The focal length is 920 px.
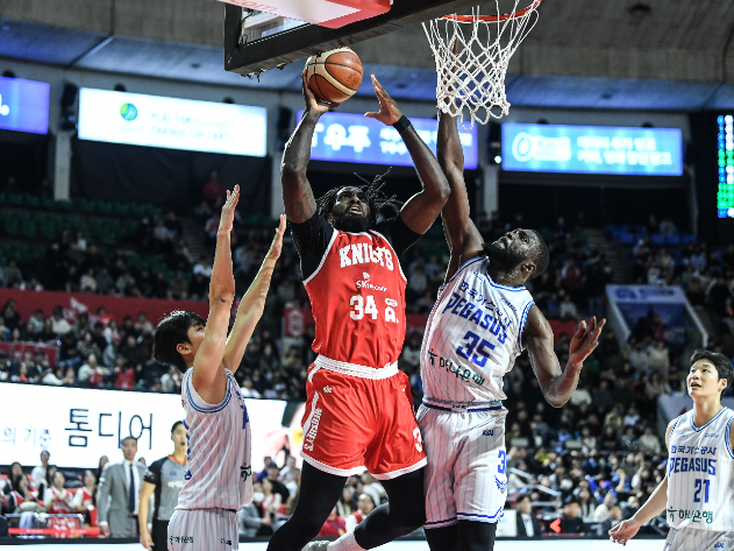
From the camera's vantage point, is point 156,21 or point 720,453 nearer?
point 720,453

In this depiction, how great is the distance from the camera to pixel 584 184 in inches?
981

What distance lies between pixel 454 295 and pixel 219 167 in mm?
18904

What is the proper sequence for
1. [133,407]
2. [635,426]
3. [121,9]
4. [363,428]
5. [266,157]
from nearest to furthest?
[363,428] → [133,407] → [635,426] → [121,9] → [266,157]

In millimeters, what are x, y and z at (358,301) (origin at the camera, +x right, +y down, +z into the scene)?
(-40, 126, 4531)

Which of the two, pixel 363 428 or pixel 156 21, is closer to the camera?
pixel 363 428

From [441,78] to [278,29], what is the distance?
137cm

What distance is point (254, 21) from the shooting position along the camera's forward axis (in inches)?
213

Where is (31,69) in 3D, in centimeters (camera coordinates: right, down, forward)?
(-784, -482, 2149)

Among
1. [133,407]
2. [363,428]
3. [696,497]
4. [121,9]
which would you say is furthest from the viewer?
[121,9]

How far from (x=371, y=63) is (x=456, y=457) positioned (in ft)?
56.5

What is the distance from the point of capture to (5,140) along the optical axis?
68.9 feet

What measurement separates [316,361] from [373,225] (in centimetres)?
84

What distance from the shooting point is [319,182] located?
23.5 m

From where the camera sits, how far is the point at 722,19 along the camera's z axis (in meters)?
21.3

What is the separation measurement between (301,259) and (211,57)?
55.7 feet

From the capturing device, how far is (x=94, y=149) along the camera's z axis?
21.8 metres

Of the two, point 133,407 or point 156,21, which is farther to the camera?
point 156,21

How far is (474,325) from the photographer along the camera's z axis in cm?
472

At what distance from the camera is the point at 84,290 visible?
1662 cm

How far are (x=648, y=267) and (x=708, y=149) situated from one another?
4521 mm

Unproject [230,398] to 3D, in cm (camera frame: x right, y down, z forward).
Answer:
(-61, 56, 414)

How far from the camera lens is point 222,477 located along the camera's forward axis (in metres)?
4.07
